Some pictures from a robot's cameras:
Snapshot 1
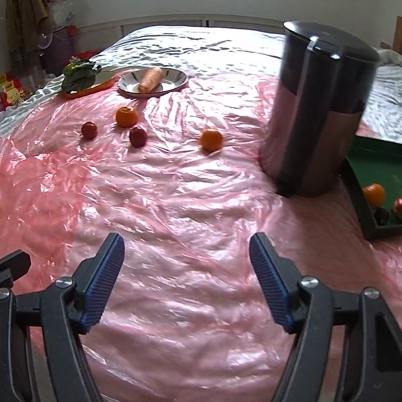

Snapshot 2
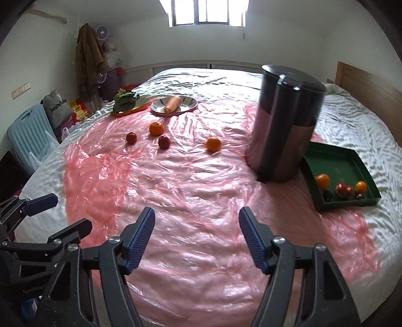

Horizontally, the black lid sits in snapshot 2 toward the right.
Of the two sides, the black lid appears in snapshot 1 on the right.
